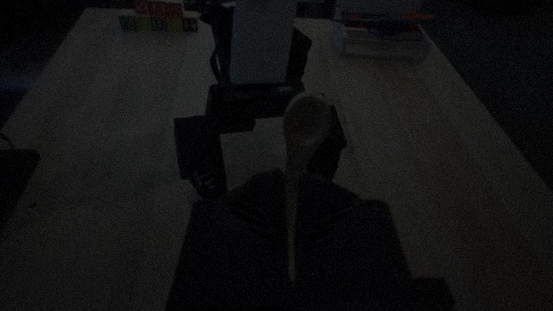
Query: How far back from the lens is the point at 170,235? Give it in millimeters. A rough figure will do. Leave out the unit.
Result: 386
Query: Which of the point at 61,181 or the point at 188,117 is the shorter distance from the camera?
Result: point at 188,117
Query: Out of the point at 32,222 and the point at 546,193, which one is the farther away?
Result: point at 546,193
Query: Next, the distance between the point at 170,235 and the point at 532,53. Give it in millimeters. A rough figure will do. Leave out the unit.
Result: 3269
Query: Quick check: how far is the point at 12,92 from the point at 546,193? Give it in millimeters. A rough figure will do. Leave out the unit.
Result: 1207
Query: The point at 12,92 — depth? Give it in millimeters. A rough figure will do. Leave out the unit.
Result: 935
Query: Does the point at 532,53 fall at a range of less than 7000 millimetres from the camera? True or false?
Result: True.
